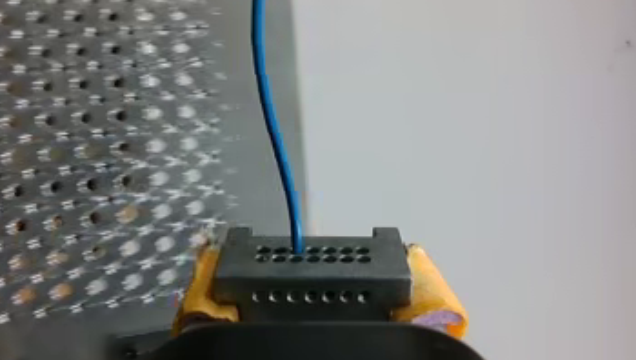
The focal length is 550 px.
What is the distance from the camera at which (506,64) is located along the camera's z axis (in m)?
0.399

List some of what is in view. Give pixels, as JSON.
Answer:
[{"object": "blue cable", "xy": [273, 122]}, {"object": "black connector", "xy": [313, 266]}]

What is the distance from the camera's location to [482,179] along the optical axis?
39.4cm

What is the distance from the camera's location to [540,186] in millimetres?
405

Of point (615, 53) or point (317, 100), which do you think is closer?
point (317, 100)

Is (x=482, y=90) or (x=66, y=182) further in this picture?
(x=482, y=90)

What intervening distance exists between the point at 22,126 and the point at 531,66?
0.341 m

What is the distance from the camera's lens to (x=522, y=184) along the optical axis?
1.317ft

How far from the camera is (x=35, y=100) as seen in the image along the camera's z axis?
31.7 cm

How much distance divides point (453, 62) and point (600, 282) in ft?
0.662

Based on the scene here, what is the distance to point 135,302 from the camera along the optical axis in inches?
12.75

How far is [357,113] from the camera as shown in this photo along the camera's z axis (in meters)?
0.370

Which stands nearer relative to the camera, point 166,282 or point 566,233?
point 166,282

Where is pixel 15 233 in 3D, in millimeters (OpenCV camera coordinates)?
(-174, 31, 310)

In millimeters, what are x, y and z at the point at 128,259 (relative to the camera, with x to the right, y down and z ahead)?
(-114, 47, 324)

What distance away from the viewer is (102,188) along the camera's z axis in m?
0.323

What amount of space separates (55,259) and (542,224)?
0.331 m

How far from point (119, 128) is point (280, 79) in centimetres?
10.5
